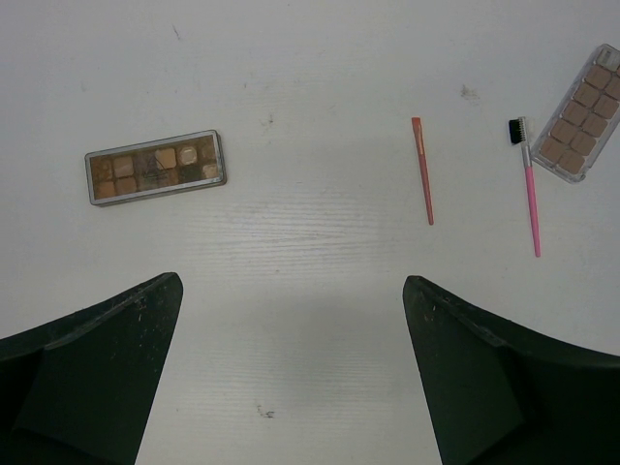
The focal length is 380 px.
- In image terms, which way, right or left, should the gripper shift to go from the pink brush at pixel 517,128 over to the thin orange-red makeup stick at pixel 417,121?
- left
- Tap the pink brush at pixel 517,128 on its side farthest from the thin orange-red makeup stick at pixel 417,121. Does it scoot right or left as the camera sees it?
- left
